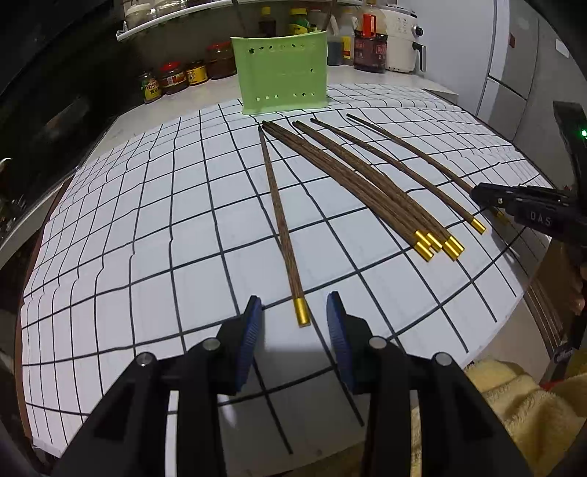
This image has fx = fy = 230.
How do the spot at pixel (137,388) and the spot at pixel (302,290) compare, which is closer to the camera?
The spot at pixel (137,388).
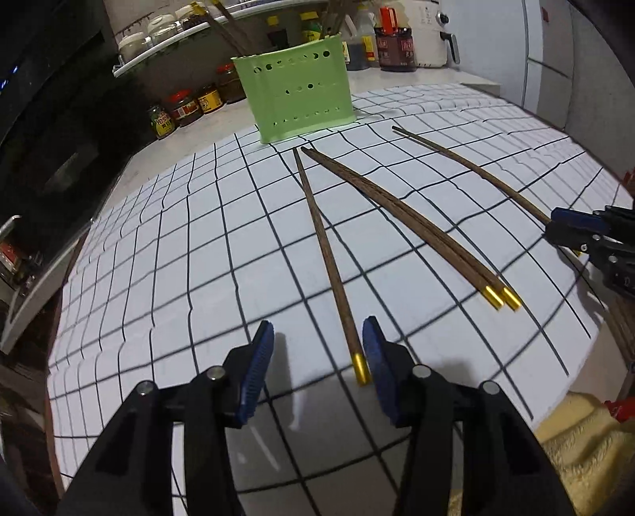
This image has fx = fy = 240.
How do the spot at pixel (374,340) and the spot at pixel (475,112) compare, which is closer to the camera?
The spot at pixel (374,340).
